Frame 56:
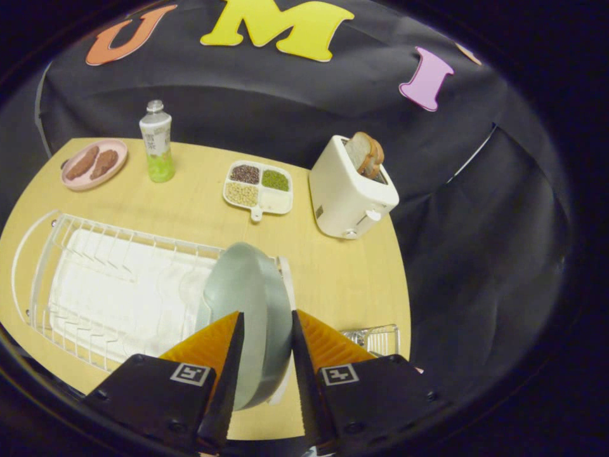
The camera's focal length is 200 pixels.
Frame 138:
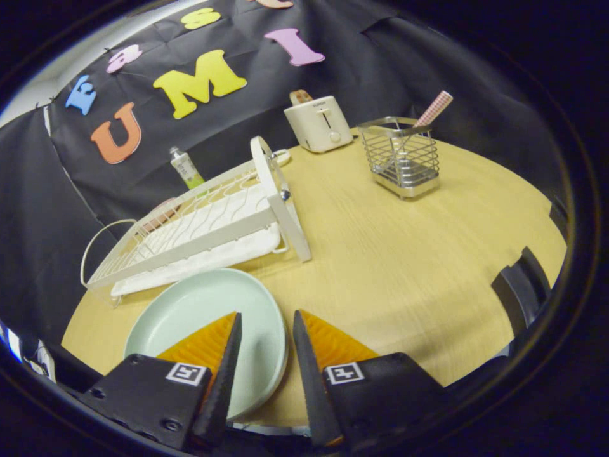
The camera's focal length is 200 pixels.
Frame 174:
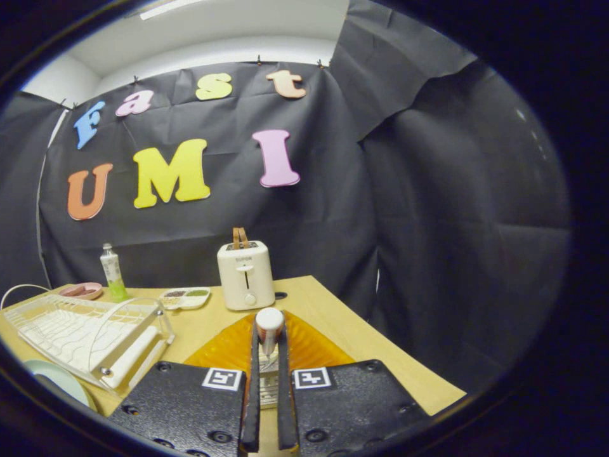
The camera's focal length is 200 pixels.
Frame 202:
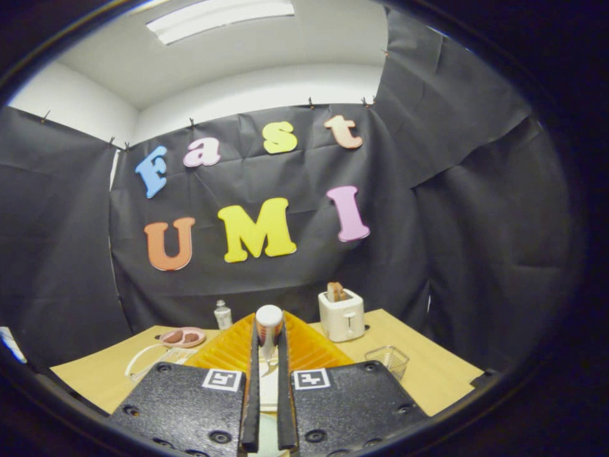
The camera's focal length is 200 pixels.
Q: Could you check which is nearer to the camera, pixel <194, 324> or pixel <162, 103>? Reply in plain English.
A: Pixel <194, 324> is nearer.
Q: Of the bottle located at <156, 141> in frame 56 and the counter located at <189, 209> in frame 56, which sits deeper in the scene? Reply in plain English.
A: Farther: the counter
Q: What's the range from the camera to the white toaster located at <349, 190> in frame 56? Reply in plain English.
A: 381mm or so.
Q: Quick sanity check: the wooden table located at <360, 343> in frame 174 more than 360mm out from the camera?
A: Nope
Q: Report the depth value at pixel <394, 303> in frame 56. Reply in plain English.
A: Roughly 468mm.
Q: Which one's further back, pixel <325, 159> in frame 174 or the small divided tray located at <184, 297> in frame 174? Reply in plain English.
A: It would be pixel <325, 159> in frame 174.
